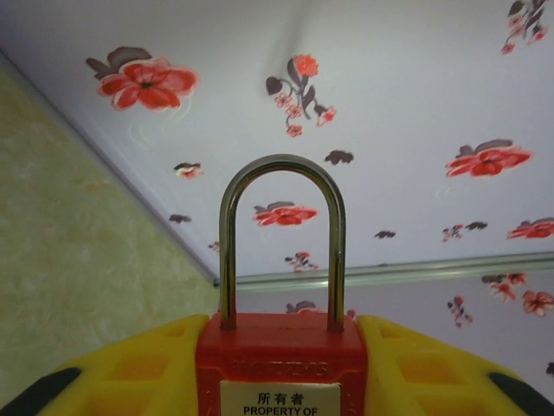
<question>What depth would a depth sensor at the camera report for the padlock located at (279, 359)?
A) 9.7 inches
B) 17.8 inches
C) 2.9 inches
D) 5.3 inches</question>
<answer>C</answer>
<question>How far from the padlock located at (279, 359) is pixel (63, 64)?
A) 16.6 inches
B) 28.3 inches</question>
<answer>A</answer>
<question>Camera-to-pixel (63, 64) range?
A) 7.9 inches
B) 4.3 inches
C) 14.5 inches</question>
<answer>C</answer>
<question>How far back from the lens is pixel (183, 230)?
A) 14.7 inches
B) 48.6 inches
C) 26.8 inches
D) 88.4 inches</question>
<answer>C</answer>
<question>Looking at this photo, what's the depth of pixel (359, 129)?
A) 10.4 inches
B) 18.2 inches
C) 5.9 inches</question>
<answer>B</answer>
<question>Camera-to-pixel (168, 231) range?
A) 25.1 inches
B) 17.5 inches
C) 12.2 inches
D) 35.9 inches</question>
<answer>A</answer>
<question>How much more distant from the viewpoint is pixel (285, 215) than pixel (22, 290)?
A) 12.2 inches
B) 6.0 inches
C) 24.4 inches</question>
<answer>A</answer>
